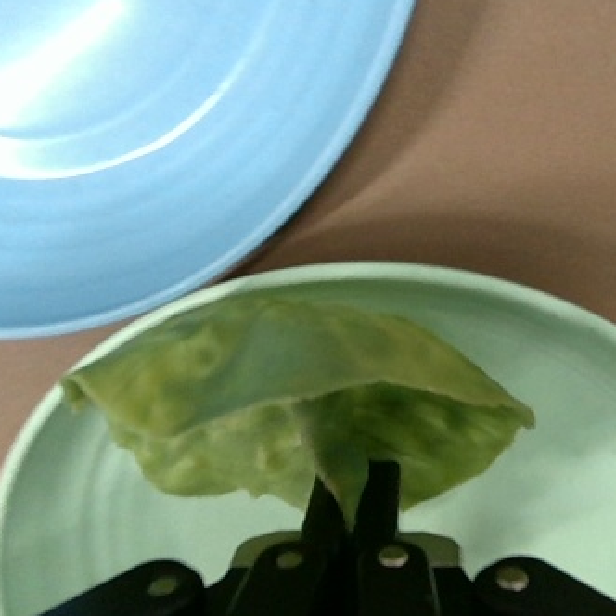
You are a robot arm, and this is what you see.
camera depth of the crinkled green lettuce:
0.13 m
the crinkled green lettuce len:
0.09 m
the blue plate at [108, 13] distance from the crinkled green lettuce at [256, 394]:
0.09 m
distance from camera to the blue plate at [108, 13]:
0.16 m
